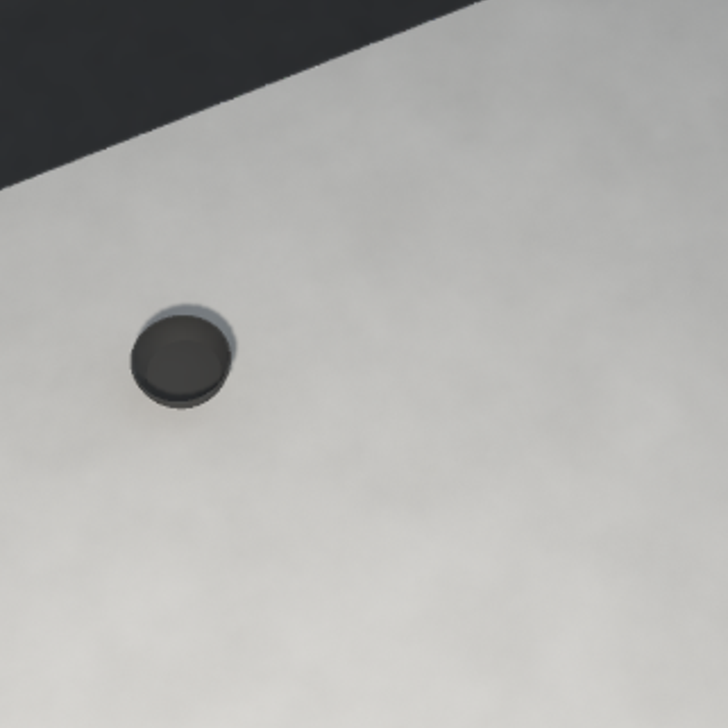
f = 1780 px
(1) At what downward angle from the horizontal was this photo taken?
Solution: 62 deg
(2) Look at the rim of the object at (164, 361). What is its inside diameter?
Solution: 5 centimetres
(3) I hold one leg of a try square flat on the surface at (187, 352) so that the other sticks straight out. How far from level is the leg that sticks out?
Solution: 88 deg
